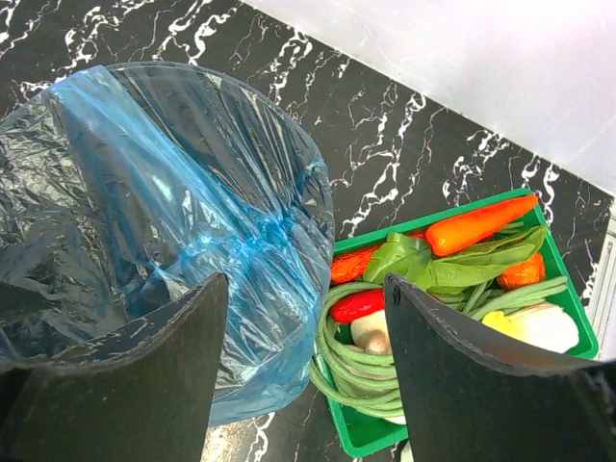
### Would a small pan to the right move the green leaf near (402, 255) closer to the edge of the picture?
no

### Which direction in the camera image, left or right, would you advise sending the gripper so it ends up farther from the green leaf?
left

